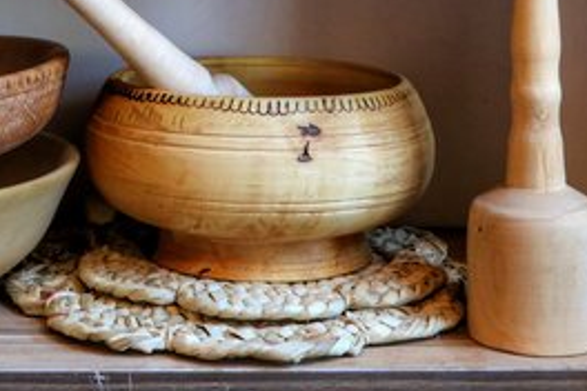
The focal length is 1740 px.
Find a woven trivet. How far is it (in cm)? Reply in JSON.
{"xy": [239, 336], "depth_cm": 98.6}
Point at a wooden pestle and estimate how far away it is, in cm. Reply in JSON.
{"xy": [534, 192], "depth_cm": 100.3}
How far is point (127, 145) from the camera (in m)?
1.034
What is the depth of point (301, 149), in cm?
100.2
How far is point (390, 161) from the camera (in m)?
1.020
